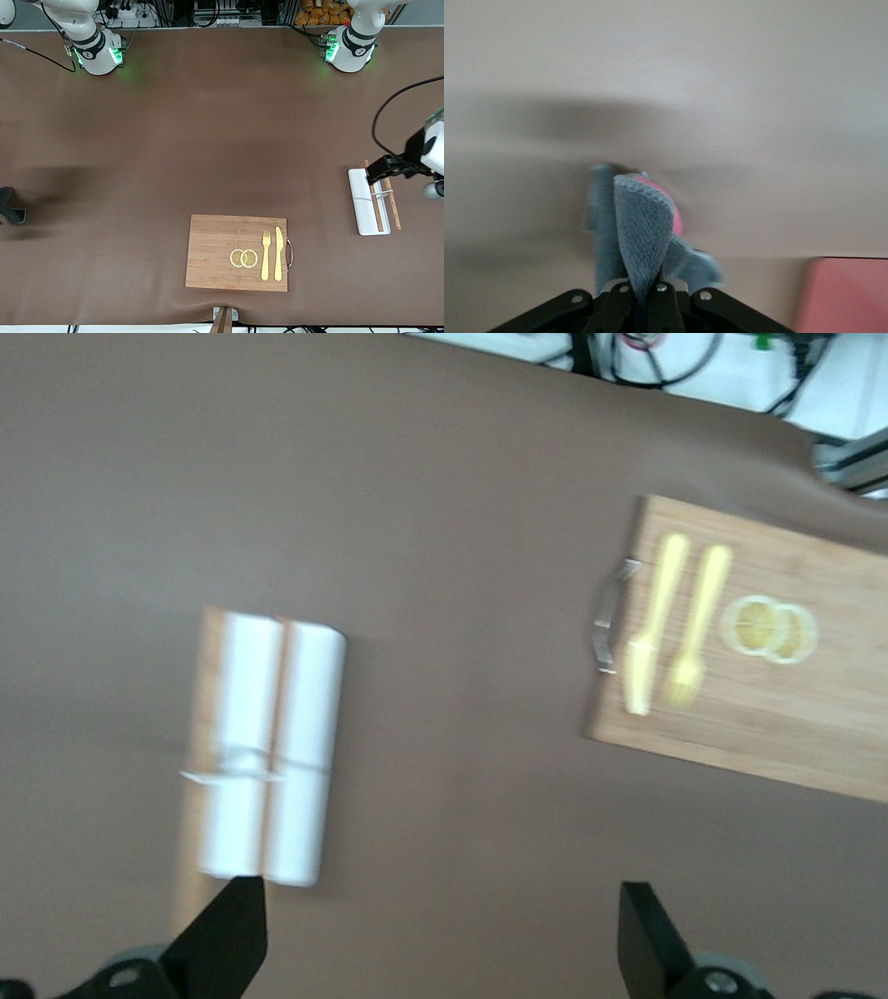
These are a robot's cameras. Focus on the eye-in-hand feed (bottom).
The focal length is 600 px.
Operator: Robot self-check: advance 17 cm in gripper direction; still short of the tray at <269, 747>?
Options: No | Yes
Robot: Yes
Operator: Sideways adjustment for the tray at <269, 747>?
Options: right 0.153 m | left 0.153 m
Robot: left 0.153 m
